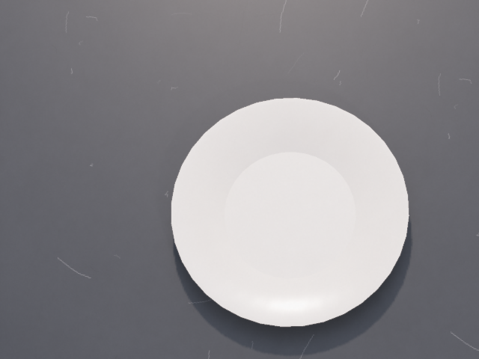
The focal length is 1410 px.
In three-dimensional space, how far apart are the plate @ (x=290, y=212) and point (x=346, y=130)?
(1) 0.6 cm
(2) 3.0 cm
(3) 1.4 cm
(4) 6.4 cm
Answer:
4
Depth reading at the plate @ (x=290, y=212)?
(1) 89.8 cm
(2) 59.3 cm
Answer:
1
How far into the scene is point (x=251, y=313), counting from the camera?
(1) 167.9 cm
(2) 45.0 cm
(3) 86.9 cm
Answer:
3
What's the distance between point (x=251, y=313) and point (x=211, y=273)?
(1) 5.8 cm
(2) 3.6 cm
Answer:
2
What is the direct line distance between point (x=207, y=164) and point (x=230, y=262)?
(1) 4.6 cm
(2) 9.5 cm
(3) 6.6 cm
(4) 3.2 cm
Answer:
3
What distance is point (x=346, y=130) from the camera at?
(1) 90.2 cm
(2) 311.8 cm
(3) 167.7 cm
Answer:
1
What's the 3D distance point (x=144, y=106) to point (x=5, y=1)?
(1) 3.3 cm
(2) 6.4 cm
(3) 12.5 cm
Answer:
3
